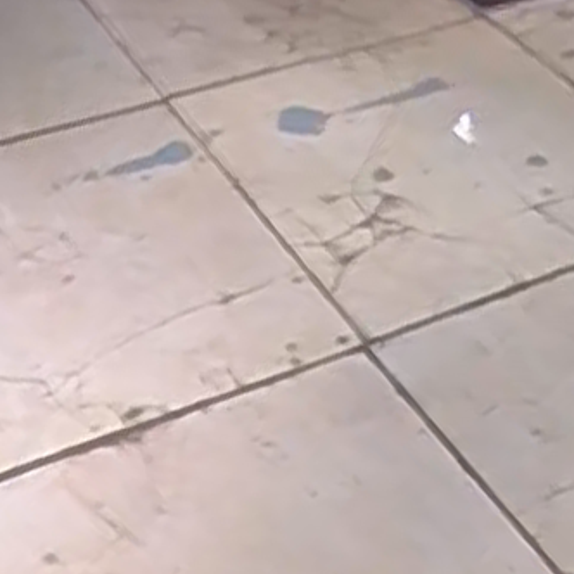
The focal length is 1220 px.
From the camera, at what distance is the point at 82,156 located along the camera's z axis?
1.205 meters

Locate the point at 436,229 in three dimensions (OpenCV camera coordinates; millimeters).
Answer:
(136, -53, 1123)

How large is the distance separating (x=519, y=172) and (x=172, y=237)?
338 millimetres

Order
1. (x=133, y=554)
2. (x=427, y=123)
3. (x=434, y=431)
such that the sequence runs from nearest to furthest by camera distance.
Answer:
(x=133, y=554) < (x=434, y=431) < (x=427, y=123)

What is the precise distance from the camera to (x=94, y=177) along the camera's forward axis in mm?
1191

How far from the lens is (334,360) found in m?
0.999

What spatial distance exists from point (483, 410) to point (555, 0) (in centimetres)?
67.2

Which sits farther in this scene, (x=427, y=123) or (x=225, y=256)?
(x=427, y=123)

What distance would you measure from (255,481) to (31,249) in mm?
342

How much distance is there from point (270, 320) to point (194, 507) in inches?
8.19

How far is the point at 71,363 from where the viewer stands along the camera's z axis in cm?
98.7

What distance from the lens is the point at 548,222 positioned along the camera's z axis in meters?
1.126

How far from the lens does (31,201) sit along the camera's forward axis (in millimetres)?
1153

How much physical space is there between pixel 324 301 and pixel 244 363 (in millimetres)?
100

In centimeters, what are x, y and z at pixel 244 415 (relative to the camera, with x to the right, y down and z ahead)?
(-3.3, 10.1, 95.3)

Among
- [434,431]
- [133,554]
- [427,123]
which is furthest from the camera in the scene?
[427,123]

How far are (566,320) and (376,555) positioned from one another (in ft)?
0.968

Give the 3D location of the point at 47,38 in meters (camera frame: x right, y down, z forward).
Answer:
(-0.257, -0.266, 1.294)

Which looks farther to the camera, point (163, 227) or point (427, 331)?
point (163, 227)

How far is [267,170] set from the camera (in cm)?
117.6

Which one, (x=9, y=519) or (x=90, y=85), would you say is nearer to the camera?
(x=9, y=519)

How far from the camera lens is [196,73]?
129.1 centimetres

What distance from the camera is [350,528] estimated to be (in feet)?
2.847
